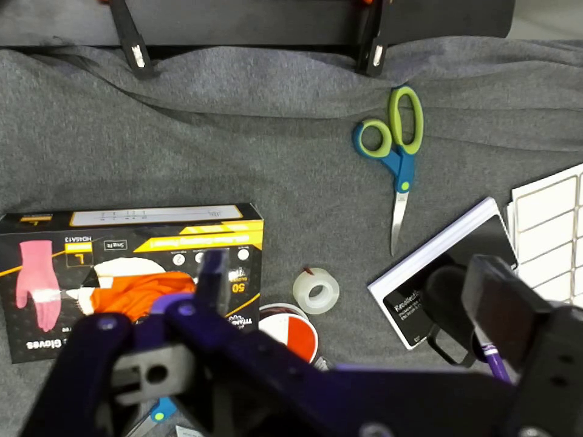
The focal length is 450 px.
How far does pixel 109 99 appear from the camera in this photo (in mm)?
409

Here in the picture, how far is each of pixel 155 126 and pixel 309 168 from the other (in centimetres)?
17.4

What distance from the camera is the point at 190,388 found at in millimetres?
114

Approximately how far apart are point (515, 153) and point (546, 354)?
565 millimetres

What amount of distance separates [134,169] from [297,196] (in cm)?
18.1

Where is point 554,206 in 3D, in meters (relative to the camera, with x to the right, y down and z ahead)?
(0.368, -0.017, 0.647)

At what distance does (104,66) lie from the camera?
1.266 ft

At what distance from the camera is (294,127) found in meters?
0.485

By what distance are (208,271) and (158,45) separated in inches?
13.67

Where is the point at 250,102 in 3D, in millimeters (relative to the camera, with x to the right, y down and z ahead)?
(-40, -112, 428)

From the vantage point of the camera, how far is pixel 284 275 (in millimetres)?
546

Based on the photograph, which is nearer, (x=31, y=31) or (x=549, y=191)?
(x=31, y=31)

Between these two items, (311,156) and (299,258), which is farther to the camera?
(299,258)

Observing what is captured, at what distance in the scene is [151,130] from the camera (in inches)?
17.21

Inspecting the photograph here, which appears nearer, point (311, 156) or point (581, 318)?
point (581, 318)

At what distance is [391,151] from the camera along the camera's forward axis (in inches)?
20.70

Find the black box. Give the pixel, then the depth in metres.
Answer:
[122, 271], 0.409 metres

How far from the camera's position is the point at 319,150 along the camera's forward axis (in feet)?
1.652
